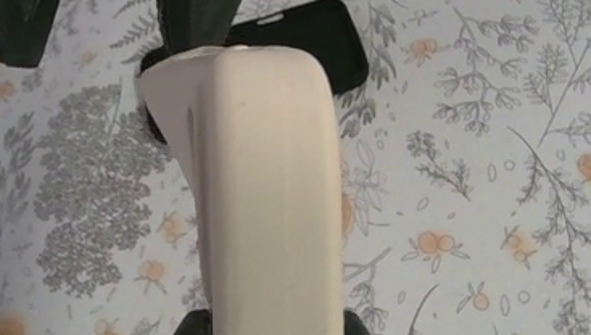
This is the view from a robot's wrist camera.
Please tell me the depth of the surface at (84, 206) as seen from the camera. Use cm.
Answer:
45.0 centimetres
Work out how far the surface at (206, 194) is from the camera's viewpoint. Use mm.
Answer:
67 millimetres
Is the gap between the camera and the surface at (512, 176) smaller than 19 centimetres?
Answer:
no
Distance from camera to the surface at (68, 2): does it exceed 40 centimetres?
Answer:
yes
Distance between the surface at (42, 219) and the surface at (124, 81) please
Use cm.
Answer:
11.3 centimetres
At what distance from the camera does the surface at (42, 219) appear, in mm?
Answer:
451 millimetres
